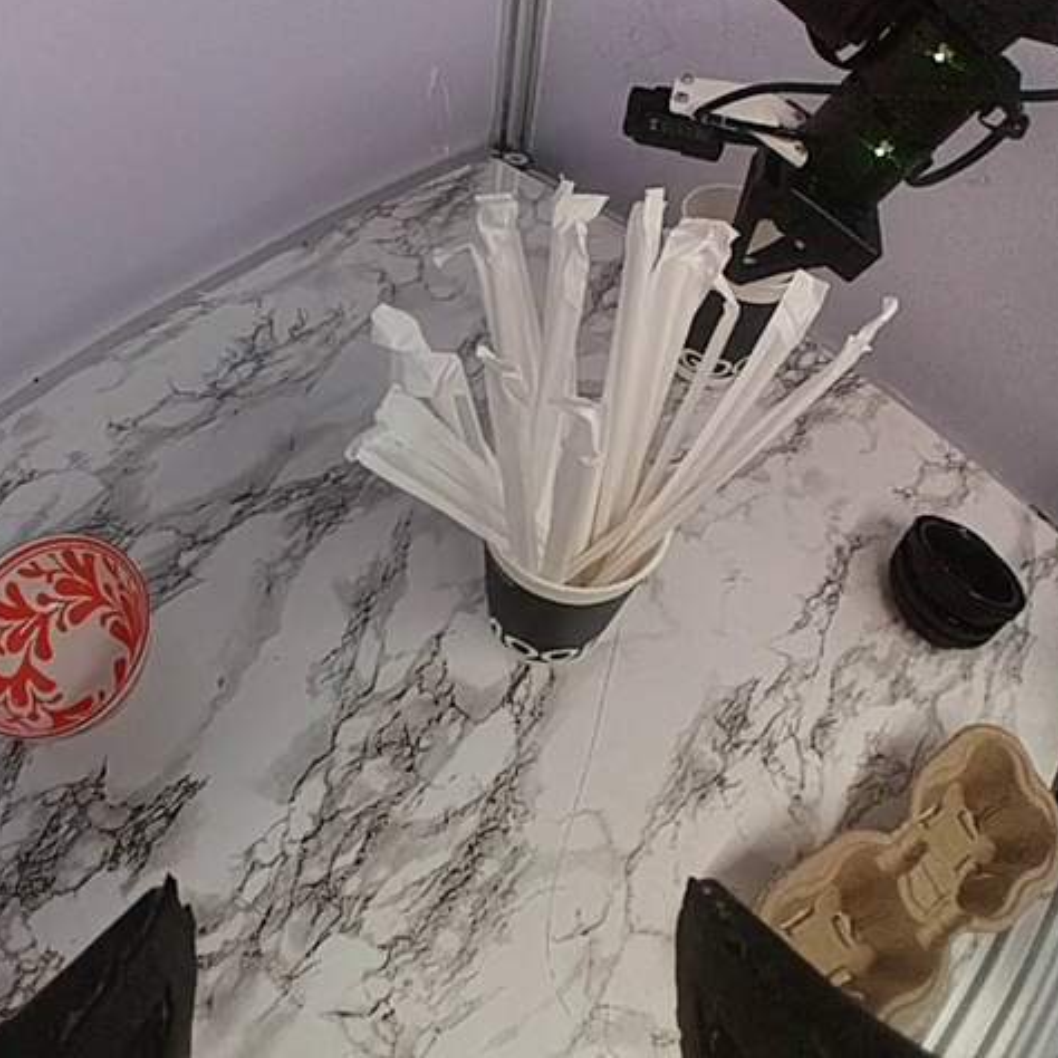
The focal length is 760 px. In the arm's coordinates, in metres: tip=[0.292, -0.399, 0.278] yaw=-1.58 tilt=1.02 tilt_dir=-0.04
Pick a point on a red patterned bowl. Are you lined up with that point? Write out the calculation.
Red patterned bowl: pixel (52, 623)
Going straight down, the gripper lands at: (416, 968)
Offset right in the image ≈ -0.206 m
Offset up in the image ≈ 0.170 m
Image right, in the arm's axes = (cos(yaw), sin(yaw)) = (cos(-1.58), sin(-1.58)) = (-0.009, -1.000)
Image up, in the arm's axes = (-sin(yaw), cos(yaw)) = (1.000, -0.009)
Move = offset right × image right + offset up × image up = -0.206 × (-0.009, -1.000) + 0.170 × (1.000, -0.009) = (0.172, 0.204) m
Goal = tip + move = (0.292, -0.399) + (0.172, 0.204) = (0.464, -0.195) m
Distance to move = √(0.172² + 0.204²) = 0.267 m
Lined up (within 0.02 m)? 0.267 ≥ 0.02, so no
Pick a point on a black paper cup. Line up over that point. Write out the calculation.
Black paper cup: pixel (543, 621)
Going straight down, the gripper lands at: (416, 968)
Offset right in the image ≈ 0.059 m
Offset up in the image ≈ 0.150 m
Image right, in the arm's axes = (cos(yaw), sin(yaw)) = (cos(-1.58), sin(-1.58)) = (-0.009, -1.000)
Image up, in the arm's axes = (-sin(yaw), cos(yaw)) = (1.000, -0.009)
Move = offset right × image right + offset up × image up = 0.059 × (-0.009, -1.000) + 0.150 × (1.000, -0.009) = (0.149, -0.060) m
Goal = tip + move = (0.292, -0.399) + (0.149, -0.060) = (0.441, -0.459) m
Distance to move = √(0.149² + (-0.060)²) = 0.161 m
Lined up to begin with (within 0.02 m)? 0.161 ≥ 0.02, so no
